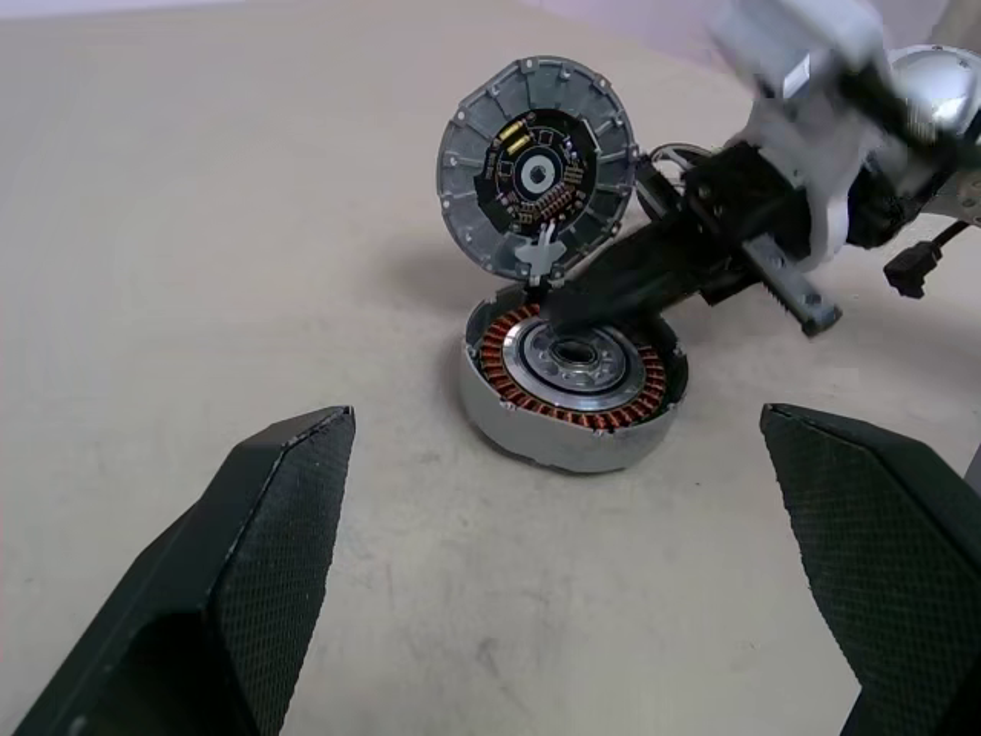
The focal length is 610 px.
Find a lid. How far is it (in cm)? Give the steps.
Pixel: (540, 154)
Edges: (453, 235), (621, 104)
Size in pixels = sqrt((621 - 453)**2 + (235 - 104)**2) = 213 px
Actual size ~ 7.5 cm
Distance = focal length * actual size / size in pixels = 610 * 7.5 / 213 = 21.5 cm
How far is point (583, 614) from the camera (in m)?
0.180
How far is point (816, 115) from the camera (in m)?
0.184
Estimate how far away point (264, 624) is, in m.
0.067
